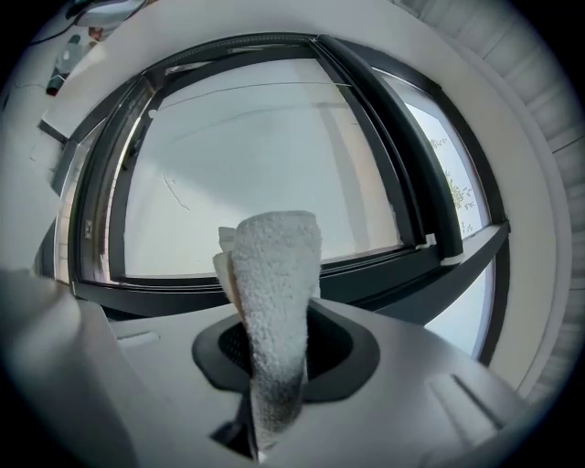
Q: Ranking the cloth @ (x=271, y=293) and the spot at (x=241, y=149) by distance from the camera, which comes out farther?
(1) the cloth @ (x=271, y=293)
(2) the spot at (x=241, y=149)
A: 2
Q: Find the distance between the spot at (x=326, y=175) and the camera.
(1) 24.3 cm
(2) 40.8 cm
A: 1
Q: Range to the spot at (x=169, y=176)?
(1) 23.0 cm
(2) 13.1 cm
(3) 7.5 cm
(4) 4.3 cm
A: 1
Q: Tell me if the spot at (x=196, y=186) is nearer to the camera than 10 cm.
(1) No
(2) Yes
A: 1
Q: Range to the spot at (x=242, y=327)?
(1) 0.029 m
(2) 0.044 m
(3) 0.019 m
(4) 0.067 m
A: 4
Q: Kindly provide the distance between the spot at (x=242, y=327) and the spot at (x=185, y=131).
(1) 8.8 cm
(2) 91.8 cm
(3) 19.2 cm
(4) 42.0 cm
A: 4
